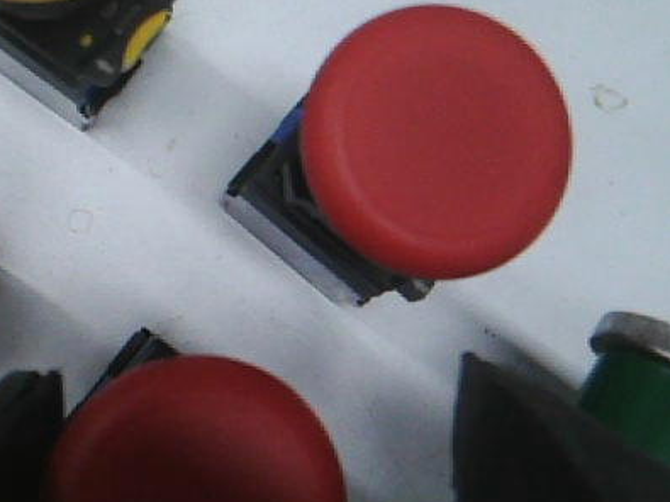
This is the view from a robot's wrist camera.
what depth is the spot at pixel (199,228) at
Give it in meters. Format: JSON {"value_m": 0.180}
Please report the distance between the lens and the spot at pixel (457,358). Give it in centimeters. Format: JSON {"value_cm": 19.2}
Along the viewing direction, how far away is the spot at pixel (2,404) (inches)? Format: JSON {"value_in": 3.9}
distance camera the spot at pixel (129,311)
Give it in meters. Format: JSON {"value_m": 0.174}
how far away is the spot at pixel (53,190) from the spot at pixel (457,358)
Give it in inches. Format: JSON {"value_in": 3.8}
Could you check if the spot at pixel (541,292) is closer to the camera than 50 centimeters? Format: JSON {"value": true}
